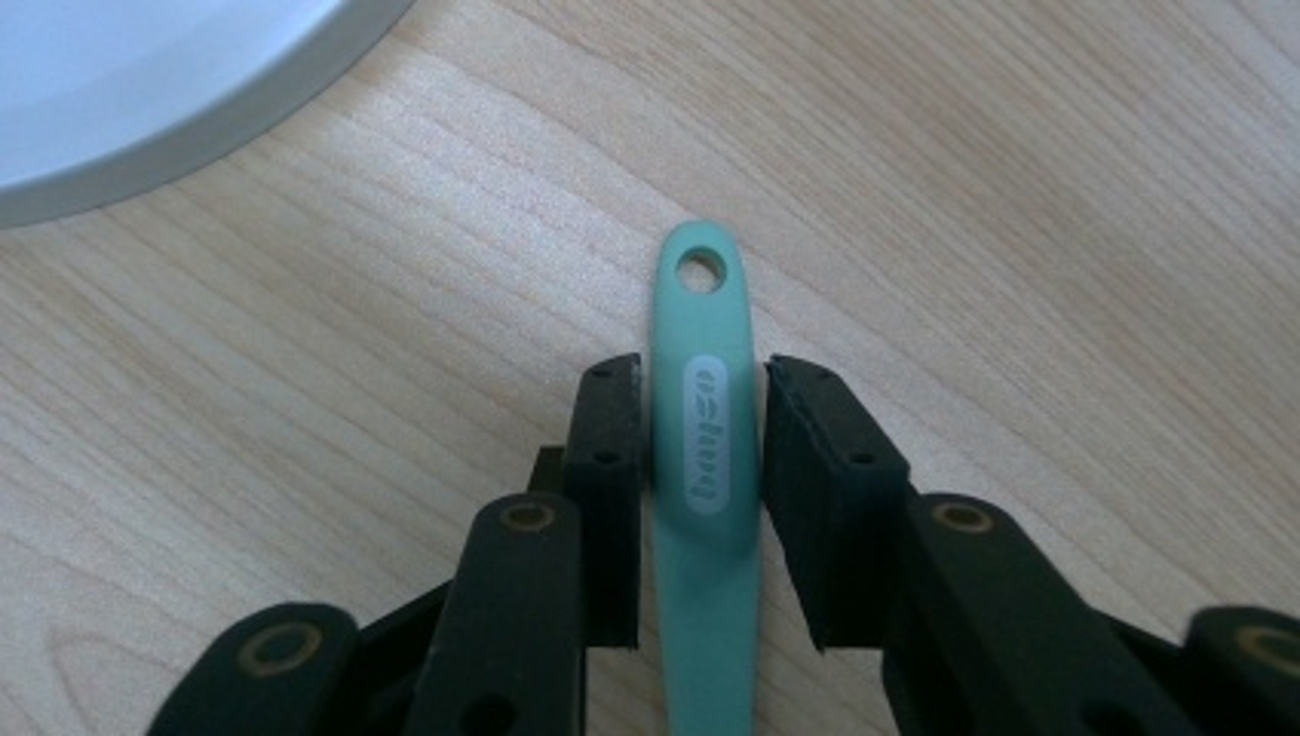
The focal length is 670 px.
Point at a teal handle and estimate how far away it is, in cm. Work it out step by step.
Pixel: (700, 345)
Endpoints: (656, 479), (754, 477)
Apparent span = √((754 - 656)² + (479 - 477)²) = 98 px
Actual span ≈ 1.3 cm
Distance from the camera = focal length × actual span / apparent span = 670 × 1.3 / 98 = 8.9 cm
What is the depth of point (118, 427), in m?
0.108
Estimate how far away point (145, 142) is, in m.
0.101
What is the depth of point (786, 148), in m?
0.116
